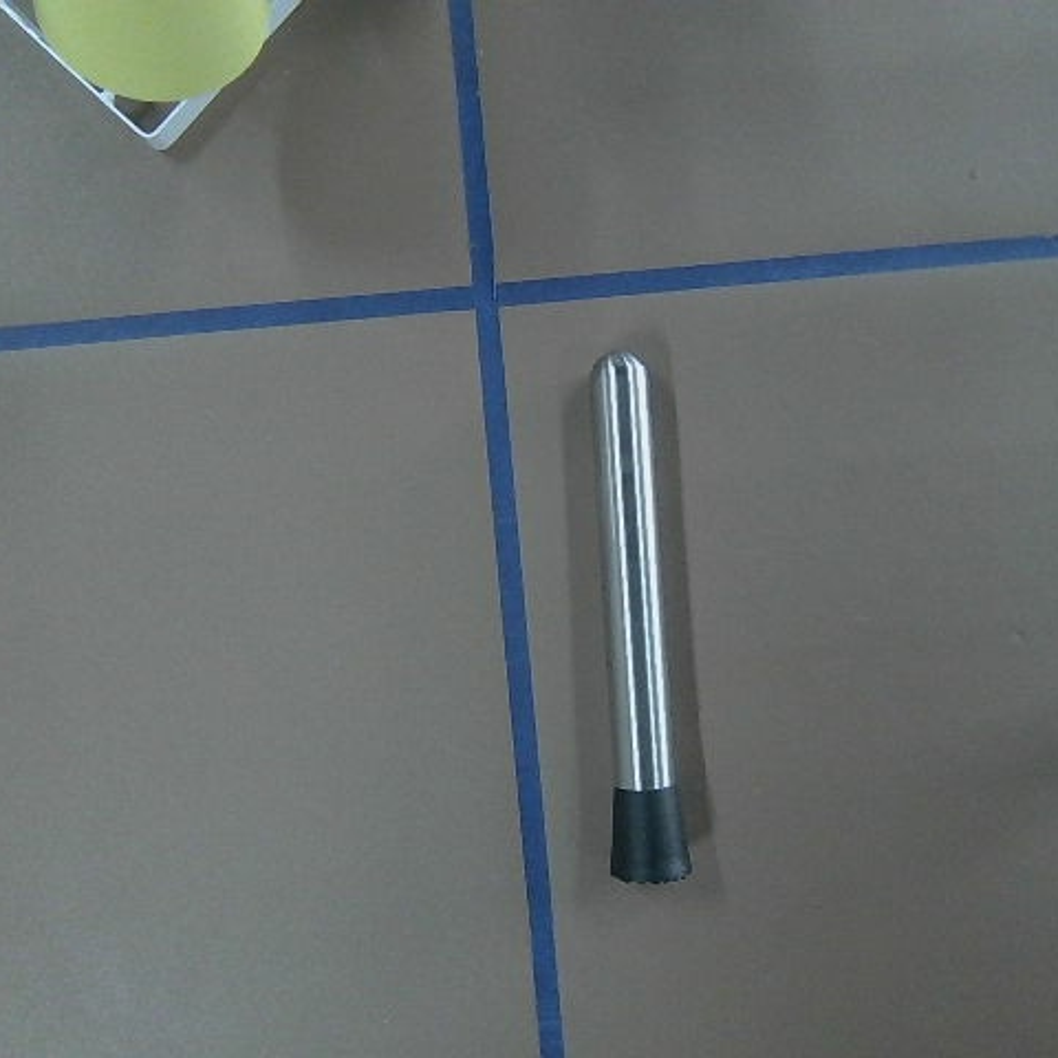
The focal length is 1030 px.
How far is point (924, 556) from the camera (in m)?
0.421
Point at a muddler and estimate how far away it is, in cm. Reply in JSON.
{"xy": [635, 620], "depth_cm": 40.6}
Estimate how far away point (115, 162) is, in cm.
42.3
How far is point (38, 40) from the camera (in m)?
0.416
